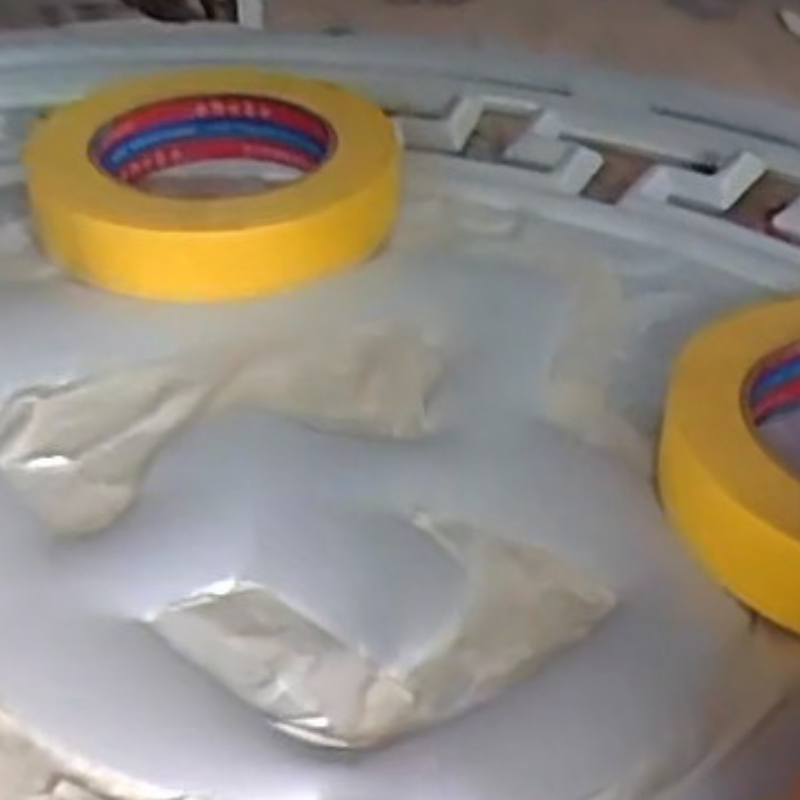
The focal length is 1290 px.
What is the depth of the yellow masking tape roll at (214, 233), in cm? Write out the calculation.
Endpoints: (25, 178), (402, 178)
Physical span ≈ 12.7 cm
Span in the image = 402 - 25 = 377 px
Distance = focal length * physical span / span in the image = 1290 * 12.7 / 377 = 43.5 cm
